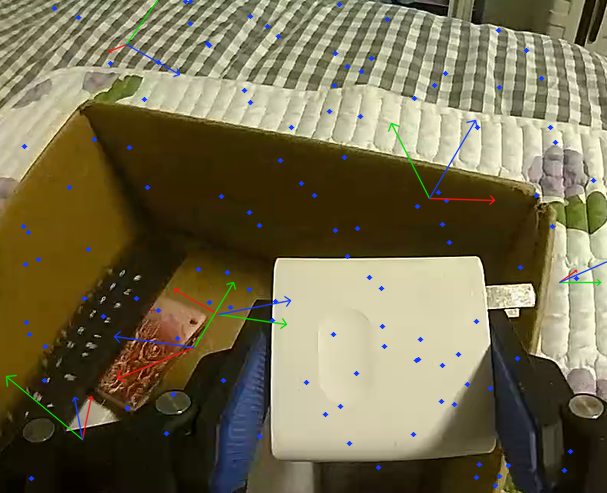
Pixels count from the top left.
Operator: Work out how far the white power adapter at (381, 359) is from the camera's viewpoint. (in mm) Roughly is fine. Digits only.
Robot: 100
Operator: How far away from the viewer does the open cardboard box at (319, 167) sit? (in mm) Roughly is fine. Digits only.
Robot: 187
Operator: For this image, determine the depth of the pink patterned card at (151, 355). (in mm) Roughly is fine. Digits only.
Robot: 236
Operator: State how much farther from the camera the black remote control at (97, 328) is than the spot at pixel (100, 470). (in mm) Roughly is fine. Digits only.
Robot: 171
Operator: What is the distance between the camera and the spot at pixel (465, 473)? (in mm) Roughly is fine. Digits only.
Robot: 146
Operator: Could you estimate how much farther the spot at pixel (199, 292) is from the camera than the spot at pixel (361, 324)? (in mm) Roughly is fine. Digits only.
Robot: 168
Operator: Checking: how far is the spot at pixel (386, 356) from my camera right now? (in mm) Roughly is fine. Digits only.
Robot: 100
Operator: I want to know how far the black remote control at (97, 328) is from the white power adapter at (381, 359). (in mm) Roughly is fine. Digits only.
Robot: 197
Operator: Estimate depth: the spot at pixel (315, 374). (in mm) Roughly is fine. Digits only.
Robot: 101
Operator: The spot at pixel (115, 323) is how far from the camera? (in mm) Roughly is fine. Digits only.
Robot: 247
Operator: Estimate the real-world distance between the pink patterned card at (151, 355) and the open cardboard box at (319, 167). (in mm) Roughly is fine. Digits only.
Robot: 134
